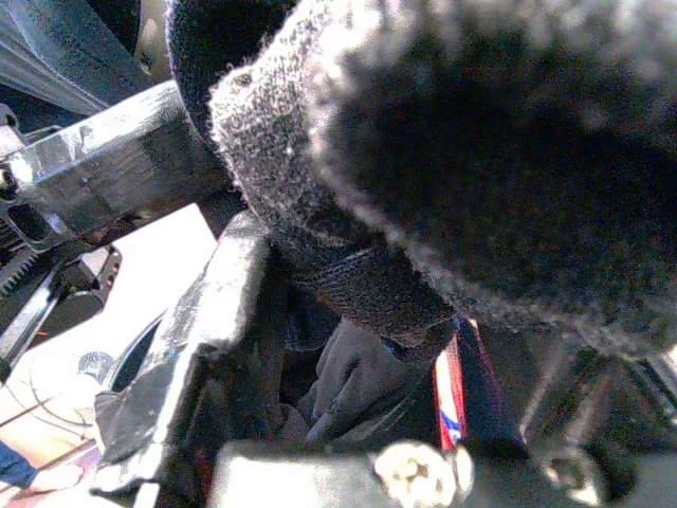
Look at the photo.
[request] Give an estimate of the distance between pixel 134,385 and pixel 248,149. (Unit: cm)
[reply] ~3.5 centimetres
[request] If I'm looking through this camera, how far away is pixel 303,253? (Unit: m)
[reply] It's 0.064 metres away.
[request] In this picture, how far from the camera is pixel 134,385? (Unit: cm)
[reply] Close to 5.7 centimetres.
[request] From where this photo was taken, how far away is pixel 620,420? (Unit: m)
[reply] 0.058 metres or so.
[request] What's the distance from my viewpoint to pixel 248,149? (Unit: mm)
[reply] Roughly 58 millimetres.
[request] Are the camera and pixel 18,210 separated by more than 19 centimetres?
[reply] No.
